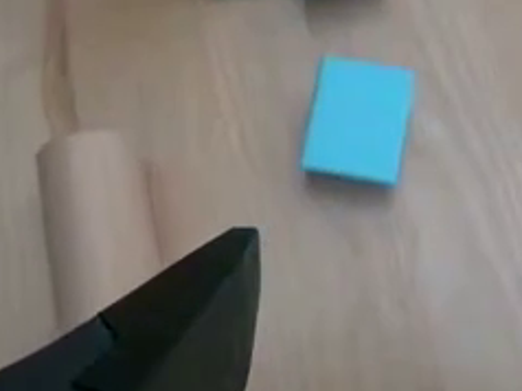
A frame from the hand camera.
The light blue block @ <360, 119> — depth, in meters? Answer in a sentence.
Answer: Looking through the camera, the light blue block @ <360, 119> is about 0.212 m away.
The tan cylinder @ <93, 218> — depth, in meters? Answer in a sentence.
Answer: Looking through the camera, the tan cylinder @ <93, 218> is about 0.197 m away.
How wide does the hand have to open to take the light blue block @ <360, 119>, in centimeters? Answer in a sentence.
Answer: Edge to edge, the light blue block @ <360, 119> spans 2.9 cm.
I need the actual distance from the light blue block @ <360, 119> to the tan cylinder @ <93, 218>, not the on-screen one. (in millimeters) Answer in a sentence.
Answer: A string stretched from the light blue block @ <360, 119> to the tan cylinder @ <93, 218> would measure 81 mm.
